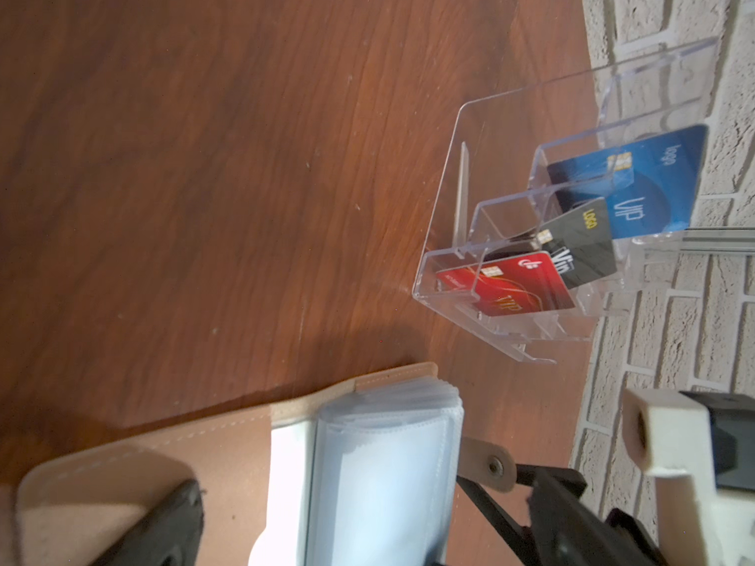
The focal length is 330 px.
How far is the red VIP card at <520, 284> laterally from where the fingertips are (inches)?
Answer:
right by 3.1 inches
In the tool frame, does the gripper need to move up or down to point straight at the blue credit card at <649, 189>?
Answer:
up
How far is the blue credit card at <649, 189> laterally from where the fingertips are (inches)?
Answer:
right by 5.0 inches
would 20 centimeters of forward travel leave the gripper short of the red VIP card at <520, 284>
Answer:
no
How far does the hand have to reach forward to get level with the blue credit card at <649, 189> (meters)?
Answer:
approximately 0.092 meters
